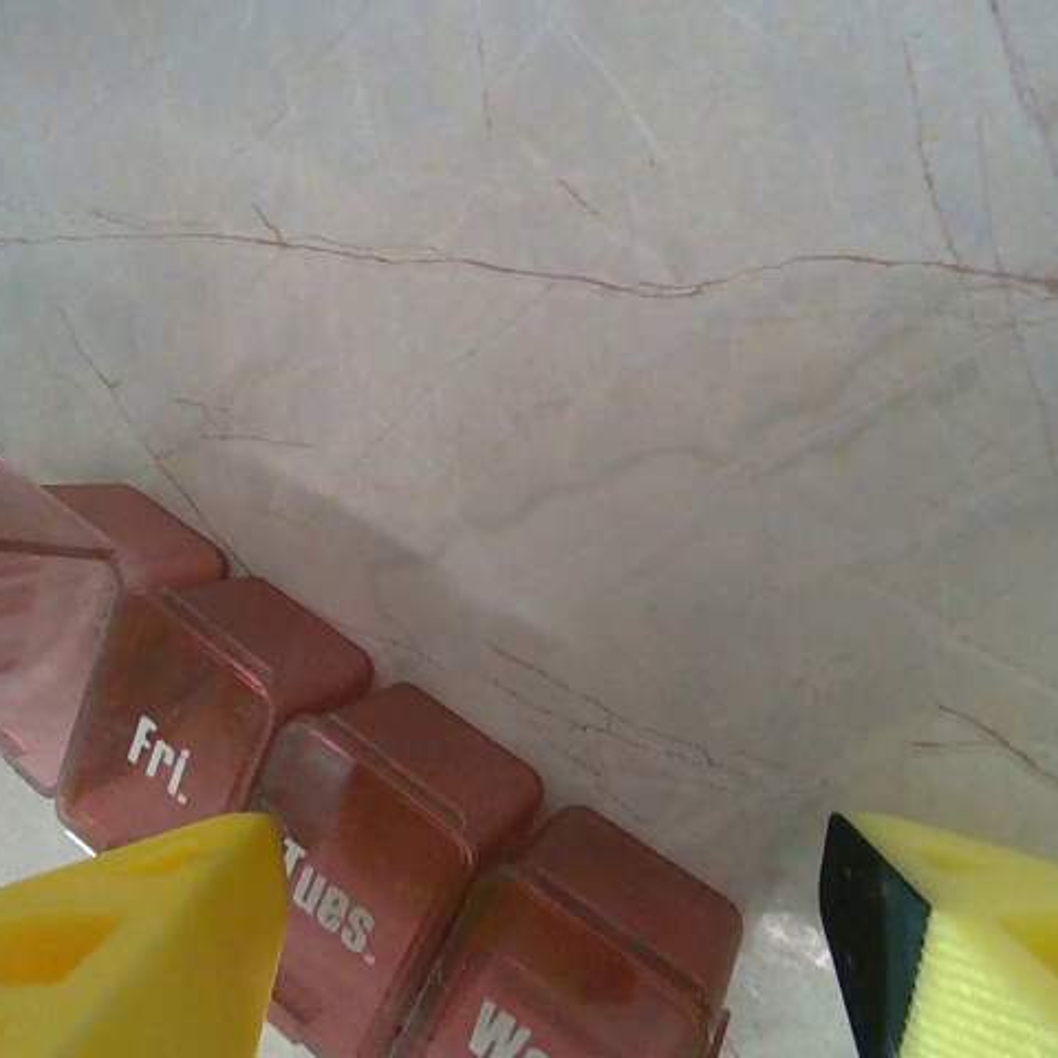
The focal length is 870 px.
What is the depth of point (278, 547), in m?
0.13
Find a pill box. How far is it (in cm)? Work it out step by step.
Position in the image: (364, 827)
Endpoints: (256, 802), (450, 925)
Size in the image = √((450 - 256)² + (925 - 802)²) = 230 px
Real size ≈ 2.7 cm
Depth = focal length × real size / size in the image = 870 × 2.7 / 230 = 10.2 cm
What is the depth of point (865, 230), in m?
0.09
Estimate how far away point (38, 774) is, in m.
0.12
